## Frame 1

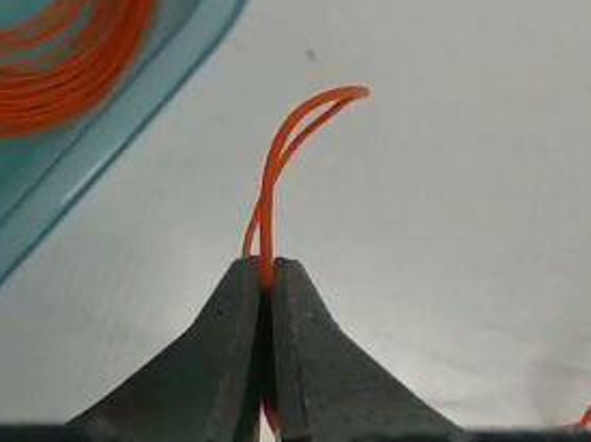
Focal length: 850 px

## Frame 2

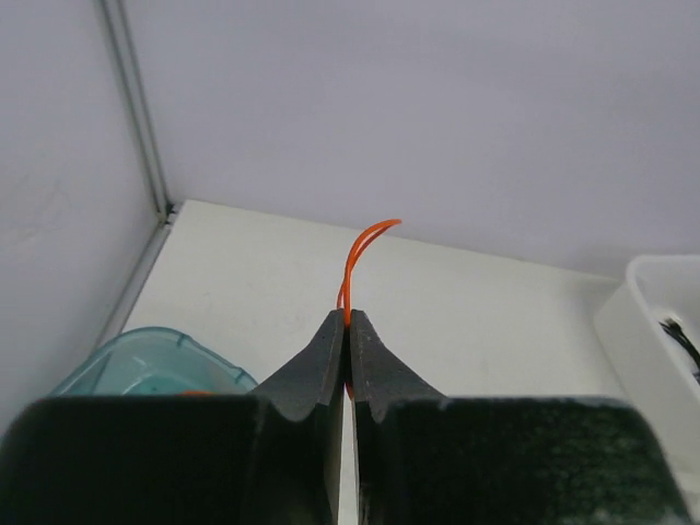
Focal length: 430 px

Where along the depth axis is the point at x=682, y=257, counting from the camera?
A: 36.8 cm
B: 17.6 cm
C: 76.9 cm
C: 76.9 cm
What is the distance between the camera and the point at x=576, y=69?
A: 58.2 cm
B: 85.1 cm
A: 58.2 cm
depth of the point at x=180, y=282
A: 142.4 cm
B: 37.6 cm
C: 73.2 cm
C: 73.2 cm
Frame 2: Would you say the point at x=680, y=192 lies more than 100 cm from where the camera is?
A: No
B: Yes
A: No
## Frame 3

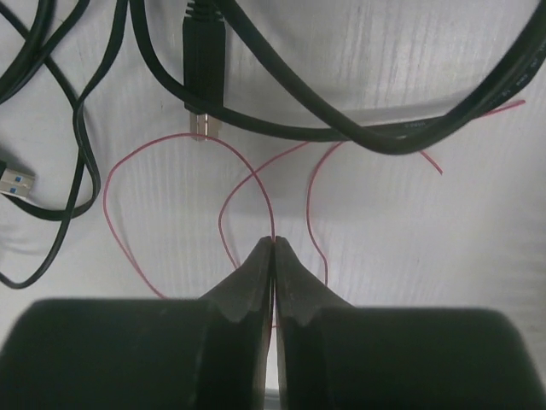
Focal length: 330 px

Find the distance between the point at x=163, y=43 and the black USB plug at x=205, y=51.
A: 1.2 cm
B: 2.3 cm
B: 2.3 cm
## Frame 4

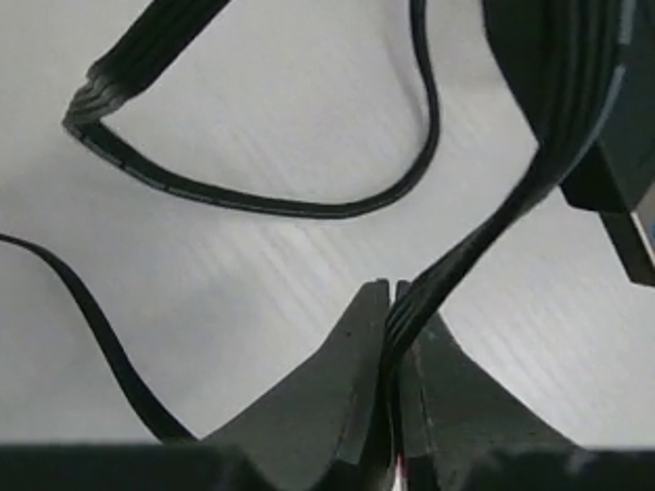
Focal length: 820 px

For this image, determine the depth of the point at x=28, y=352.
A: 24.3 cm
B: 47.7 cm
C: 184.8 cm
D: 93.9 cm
A: 24.3 cm
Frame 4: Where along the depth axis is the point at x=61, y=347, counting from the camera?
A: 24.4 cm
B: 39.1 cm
A: 24.4 cm
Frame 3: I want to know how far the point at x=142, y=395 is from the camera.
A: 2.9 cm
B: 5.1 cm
A: 2.9 cm
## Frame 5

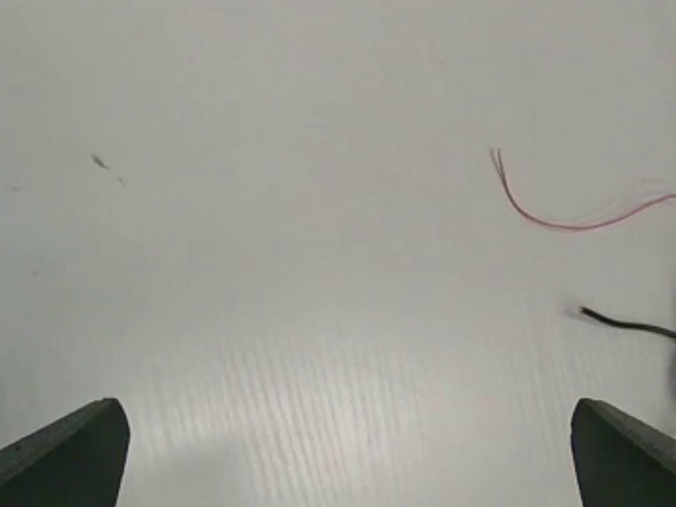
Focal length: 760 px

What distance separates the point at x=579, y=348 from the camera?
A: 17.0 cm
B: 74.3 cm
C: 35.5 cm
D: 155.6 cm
C: 35.5 cm
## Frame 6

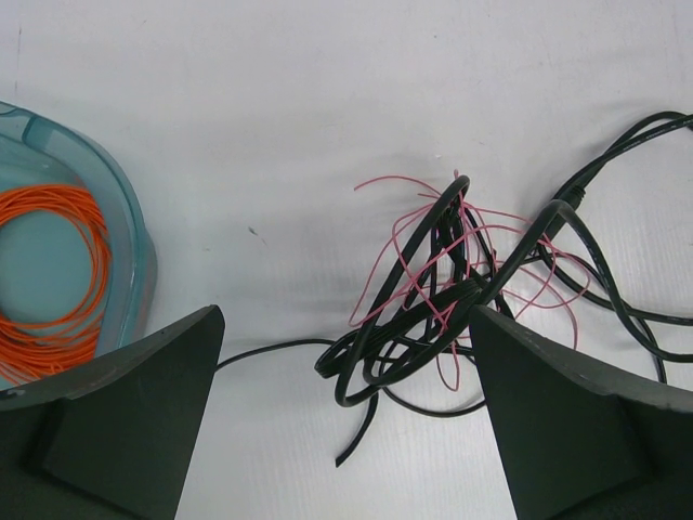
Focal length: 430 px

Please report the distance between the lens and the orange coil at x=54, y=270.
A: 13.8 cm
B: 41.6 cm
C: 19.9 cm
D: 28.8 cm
D: 28.8 cm
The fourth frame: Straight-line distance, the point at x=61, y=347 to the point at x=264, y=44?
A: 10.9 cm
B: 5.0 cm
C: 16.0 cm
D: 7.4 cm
A: 10.9 cm
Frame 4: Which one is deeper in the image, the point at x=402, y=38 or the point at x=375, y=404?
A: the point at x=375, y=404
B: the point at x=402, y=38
B: the point at x=402, y=38
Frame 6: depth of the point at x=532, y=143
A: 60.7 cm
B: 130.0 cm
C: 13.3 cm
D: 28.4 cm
D: 28.4 cm
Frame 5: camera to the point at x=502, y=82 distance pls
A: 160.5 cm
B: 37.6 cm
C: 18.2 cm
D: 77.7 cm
B: 37.6 cm
